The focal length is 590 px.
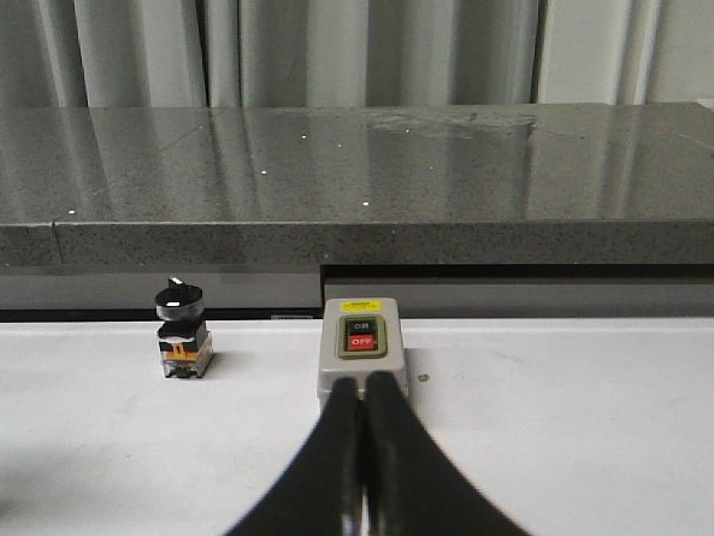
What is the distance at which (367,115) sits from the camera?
3.287 ft

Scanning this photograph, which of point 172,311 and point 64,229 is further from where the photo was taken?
point 64,229

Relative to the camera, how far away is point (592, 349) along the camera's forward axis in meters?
0.49

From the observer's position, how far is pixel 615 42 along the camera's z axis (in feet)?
3.37

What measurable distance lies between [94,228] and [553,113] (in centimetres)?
76.0

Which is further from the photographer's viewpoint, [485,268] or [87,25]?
[87,25]

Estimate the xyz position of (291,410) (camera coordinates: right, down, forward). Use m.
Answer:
(-0.046, 0.101, 0.425)

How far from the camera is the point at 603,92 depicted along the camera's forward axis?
107.0 centimetres

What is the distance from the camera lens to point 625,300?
540 millimetres

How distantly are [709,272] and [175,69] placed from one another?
881 millimetres

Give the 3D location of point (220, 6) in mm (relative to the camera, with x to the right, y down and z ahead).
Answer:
(-227, -436, 990)

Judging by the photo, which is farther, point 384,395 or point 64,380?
point 64,380

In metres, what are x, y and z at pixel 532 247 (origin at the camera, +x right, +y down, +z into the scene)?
(0.150, -0.018, 0.507)

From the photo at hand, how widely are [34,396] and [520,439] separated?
1.144ft

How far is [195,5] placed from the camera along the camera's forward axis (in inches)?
39.48

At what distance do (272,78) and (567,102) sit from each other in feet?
1.76

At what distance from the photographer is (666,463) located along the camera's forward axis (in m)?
0.37

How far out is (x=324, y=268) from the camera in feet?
1.77

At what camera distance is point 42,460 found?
38.1 cm

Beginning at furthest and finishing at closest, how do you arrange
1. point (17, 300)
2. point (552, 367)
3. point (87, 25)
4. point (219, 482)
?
point (87, 25) > point (17, 300) > point (552, 367) > point (219, 482)

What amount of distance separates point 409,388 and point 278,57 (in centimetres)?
79.3

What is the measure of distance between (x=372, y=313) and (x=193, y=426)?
0.15m

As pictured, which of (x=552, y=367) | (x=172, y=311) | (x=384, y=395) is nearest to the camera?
(x=384, y=395)
